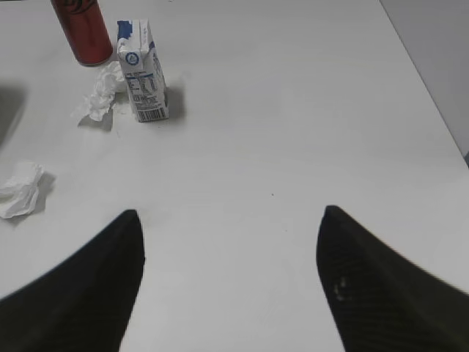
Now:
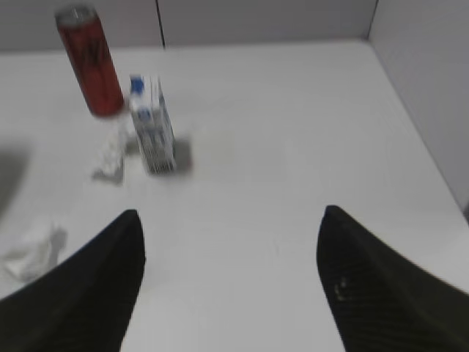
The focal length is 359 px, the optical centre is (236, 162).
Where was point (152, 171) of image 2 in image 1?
[143, 119]
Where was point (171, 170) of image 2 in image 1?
[162, 118]
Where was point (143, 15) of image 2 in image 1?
out of view
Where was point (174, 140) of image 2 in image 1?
[165, 88]
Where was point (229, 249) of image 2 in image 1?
[221, 196]
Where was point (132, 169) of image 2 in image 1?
[121, 115]
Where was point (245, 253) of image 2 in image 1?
[237, 200]
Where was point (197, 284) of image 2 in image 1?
[188, 229]
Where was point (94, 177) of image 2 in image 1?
[81, 124]
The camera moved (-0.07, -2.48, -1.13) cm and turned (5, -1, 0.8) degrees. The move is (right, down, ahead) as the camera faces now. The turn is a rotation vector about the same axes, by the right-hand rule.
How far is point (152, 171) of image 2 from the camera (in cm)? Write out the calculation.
In image 1: (143, 119)
Lens distortion: small
Corrected for the turn = (143, 119) rotated by (-5, 1, -0.8) degrees = (150, 152)
Shift in y = 152 − 171 = -19 px
Pixels from centre = 152 − 162 = -10 px
Depth = (focal length × move down − pixels from centre × move ahead) ÷ shift = (359 × (-2.48) − (-10) × (-1.13)) ÷ (-19) = (-890.32 − 11.3) ÷ (-19) = -901.62 ÷ (-19) = 47.5 cm
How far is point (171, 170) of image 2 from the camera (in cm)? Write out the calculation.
In image 1: (162, 118)
Lens distortion: small
Corrected for the turn = (162, 118) rotated by (-5, 1, -0.8) degrees = (169, 151)
Shift in y = 151 − 170 = -19 px
Pixels from centre = 151 − 162 = -11 px
Depth = (focal length × move down − pixels from centre × move ahead) ÷ shift = (359 × (-2.48) − (-11) × (-1.13)) ÷ (-19) = (-890.32 − 12.43) ÷ (-19) = -902.75 ÷ (-19) = 47.5 cm
